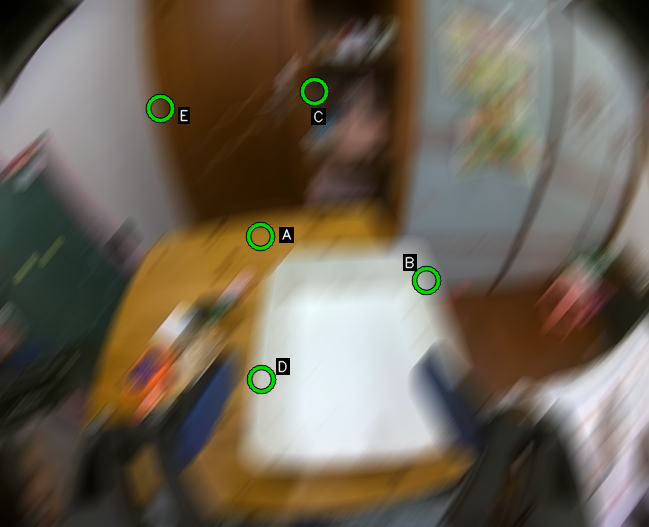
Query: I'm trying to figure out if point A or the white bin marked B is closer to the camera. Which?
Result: Going with the white bin marked B.
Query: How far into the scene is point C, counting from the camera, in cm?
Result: Roughly 102.8 centimetres from the viewpoint.
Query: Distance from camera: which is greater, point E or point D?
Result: Point E is more distant.
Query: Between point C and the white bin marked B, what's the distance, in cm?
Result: Around 123.5 centimetres.
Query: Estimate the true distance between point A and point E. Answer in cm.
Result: roughly 127.0 centimetres
